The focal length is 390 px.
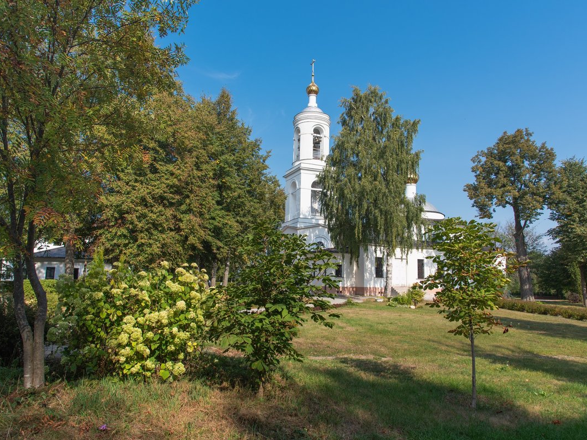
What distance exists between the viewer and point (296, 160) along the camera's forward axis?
1318 inches

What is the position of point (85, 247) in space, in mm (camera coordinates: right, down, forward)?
(-13090, 1731, 24753)

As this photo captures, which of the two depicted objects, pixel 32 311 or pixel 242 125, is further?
pixel 242 125

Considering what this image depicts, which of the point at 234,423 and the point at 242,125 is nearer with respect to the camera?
the point at 234,423

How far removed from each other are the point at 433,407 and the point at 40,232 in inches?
232

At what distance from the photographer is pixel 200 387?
514 centimetres

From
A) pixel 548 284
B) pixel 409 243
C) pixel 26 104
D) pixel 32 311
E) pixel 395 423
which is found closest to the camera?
pixel 26 104

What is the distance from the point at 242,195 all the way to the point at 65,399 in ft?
73.1

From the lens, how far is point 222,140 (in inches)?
1062

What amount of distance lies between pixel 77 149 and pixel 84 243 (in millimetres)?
21853

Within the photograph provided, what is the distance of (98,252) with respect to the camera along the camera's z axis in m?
18.7

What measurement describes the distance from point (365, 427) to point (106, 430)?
2.83 m

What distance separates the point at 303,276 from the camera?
16.7 ft

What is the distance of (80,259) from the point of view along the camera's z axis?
104 feet

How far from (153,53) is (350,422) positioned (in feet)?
17.4

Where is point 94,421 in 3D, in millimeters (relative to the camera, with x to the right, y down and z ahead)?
(-2037, 2058, 4021)

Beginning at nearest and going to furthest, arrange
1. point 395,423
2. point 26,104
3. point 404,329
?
point 26,104 < point 395,423 < point 404,329

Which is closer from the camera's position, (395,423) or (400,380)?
(395,423)

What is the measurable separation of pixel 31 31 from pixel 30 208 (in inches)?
71.8

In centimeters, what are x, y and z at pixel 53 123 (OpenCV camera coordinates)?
(-252, -101, 412)

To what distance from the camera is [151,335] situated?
482 cm

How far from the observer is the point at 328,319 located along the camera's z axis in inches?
636

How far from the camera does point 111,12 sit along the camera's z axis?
4942 millimetres
